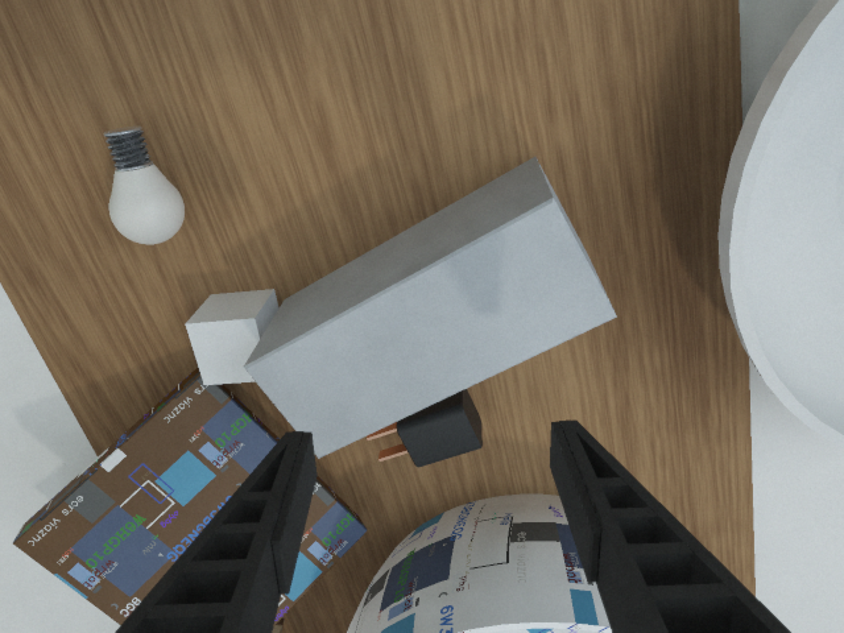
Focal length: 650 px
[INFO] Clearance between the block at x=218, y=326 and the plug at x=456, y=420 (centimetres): 5 cm
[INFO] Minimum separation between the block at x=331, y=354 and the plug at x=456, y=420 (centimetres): 2 cm
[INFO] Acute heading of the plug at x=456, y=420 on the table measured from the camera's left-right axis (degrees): 24 deg
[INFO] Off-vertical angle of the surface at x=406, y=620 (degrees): 2 deg
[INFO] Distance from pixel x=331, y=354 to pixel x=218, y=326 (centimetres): 6 cm
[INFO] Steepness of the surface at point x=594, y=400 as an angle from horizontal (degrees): 0 deg
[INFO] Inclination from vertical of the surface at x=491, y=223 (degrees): 1 deg
